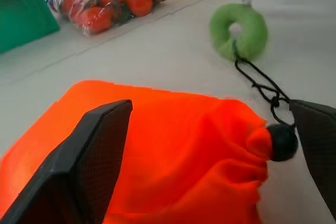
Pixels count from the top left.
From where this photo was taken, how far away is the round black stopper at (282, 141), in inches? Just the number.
3.7
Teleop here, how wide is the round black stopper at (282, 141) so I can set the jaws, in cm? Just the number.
1.1
